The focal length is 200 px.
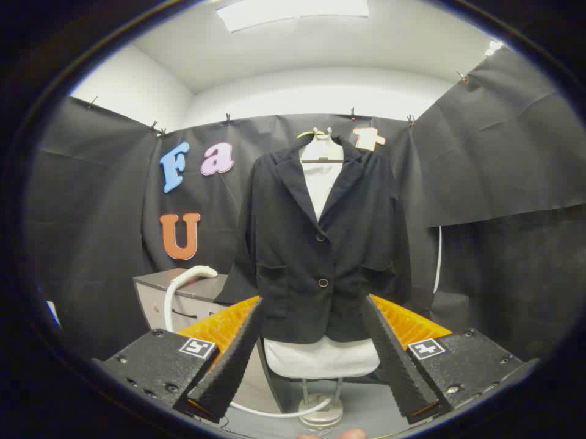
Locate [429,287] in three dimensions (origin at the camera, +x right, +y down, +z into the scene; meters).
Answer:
(0.670, 0.396, 0.752)

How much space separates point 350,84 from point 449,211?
3.688 feet

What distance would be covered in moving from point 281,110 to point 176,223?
0.94m

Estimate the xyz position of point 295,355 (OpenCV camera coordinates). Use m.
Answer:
(-0.010, 0.390, 0.376)

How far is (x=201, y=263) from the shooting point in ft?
2.97

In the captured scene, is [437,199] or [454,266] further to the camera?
[437,199]

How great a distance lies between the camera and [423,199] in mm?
870

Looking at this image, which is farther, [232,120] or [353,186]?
[232,120]

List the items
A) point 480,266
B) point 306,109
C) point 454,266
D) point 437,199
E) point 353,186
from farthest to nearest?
point 306,109 → point 437,199 → point 454,266 → point 480,266 → point 353,186

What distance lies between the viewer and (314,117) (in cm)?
92.8

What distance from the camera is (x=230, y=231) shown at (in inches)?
35.79

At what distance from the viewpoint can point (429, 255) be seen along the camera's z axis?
0.79 metres

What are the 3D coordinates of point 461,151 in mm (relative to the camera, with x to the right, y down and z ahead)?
(777, -383, 609)

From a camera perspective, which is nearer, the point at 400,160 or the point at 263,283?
the point at 263,283

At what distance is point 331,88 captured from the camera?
990mm

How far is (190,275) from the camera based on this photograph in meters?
0.62

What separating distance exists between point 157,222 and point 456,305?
1.70 metres

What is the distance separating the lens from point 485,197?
49.2cm

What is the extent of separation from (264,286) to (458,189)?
938mm

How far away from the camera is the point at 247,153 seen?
0.94m

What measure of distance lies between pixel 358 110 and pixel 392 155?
0.39 meters

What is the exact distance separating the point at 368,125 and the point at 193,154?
999mm

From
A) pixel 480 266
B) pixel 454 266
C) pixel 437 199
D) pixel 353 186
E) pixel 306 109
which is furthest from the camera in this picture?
pixel 306 109
